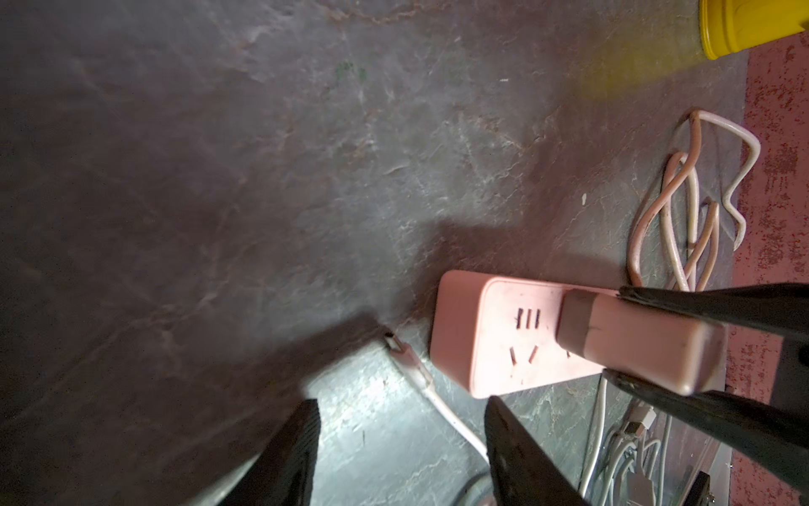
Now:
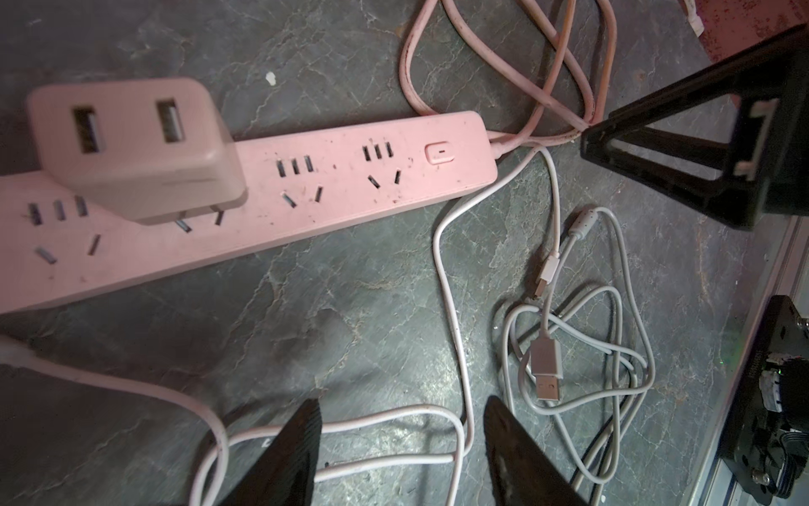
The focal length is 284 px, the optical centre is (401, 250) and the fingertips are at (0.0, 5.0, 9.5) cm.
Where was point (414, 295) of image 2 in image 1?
[583, 407]
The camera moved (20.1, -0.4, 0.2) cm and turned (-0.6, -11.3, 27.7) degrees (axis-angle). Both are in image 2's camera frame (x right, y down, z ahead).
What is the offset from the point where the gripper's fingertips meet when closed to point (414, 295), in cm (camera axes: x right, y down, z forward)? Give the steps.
In image 1: (583, 407)
Lens distortion: small
Corrected for the turn = (583, 407) rotated by (0.6, 11.3, -27.7) degrees = (739, 297)
Shift in x = 739 - 414 = 325 px
Pixels from centre = 739 - 401 = 338 px
Depth = (focal length * move right - pixels from centre * move ahead) / shift = (284 * 20.1 - 338 * 0.2) / 325 = (5708.4 - 67.6) / 325 = 5640.8 / 325 = 17.4 cm
Right of the camera ~ 0.8 cm
Down from the camera ~ 2.6 cm
From the fingertips = (right, down, depth) - fingertips = (0.8, 2.6, 17.4) - (0.0, 5.0, 9.5) = (0.8, -2.4, 7.9) cm
Between the fingers? no
